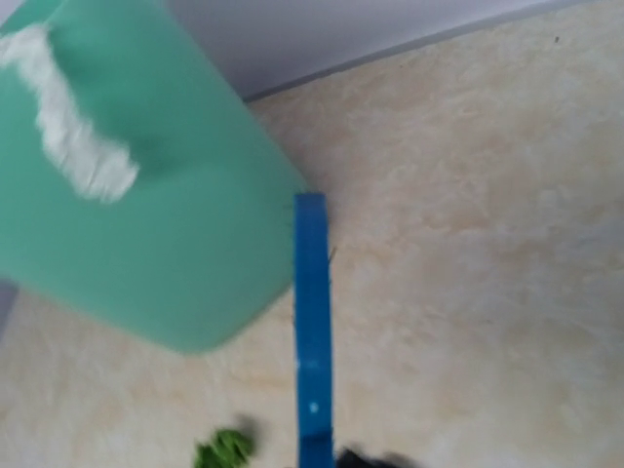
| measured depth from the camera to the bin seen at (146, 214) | 28.6 centimetres |
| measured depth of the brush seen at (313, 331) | 10.2 centimetres |
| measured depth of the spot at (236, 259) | 34.6 centimetres |
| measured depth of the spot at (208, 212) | 31.1 centimetres |
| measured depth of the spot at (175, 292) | 33.5 centimetres |
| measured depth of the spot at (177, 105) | 26.8 centimetres |
